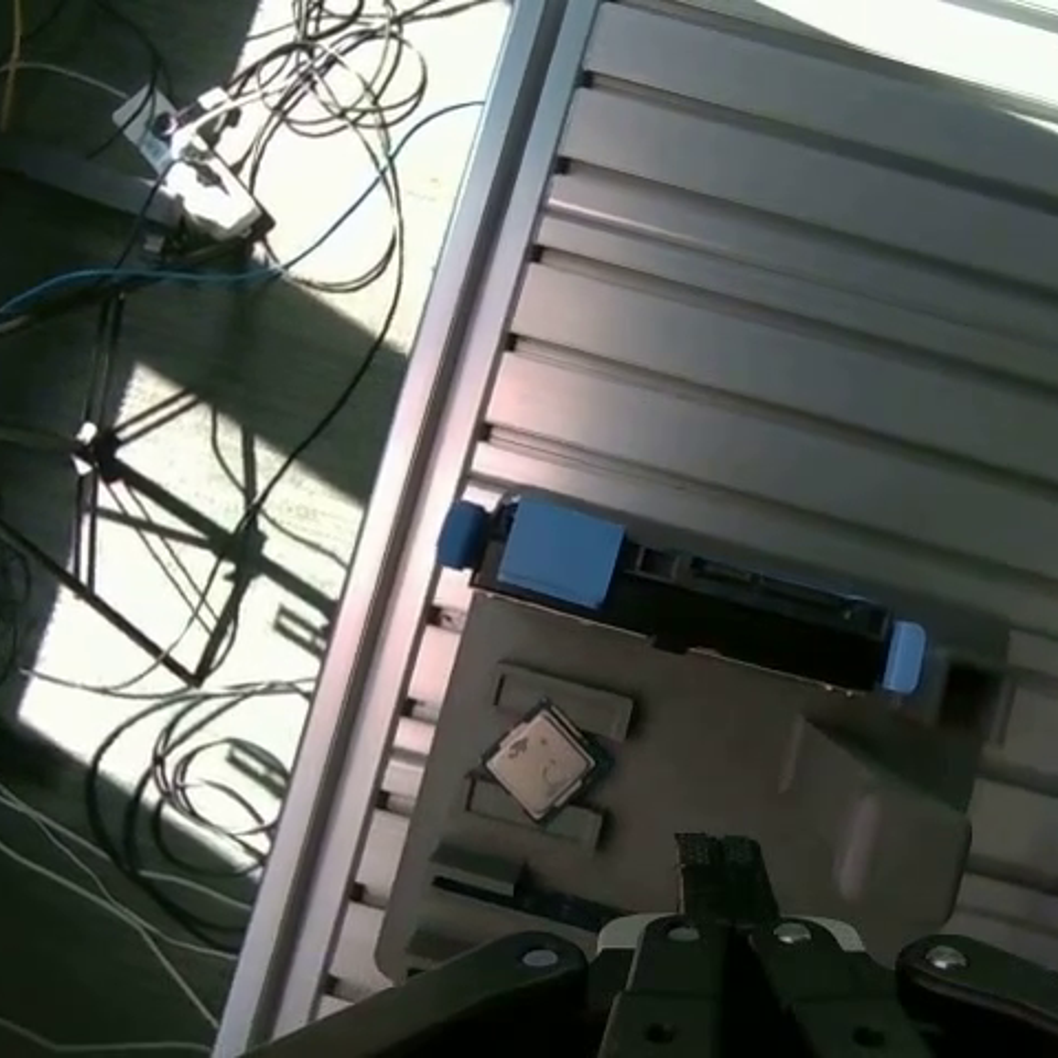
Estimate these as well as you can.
**Does the disk near [688, 602] lie within pixel columns width / 2 to width?**
Yes.

**Which way, left or right, should you tell someone standing in front of the camera and facing it to turn so the disk near [688, 602] is straight ahead?**
Left.

